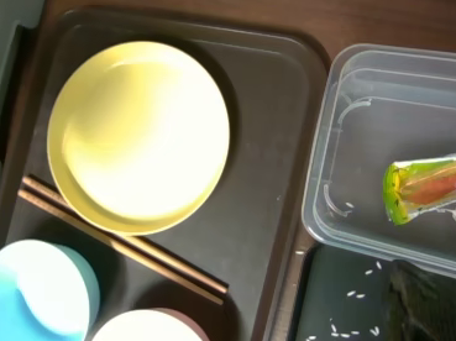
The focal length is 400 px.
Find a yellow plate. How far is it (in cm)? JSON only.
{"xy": [140, 121], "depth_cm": 40.2}
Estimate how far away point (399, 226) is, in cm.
32.5
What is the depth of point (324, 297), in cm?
34.4
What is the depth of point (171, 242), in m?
0.38
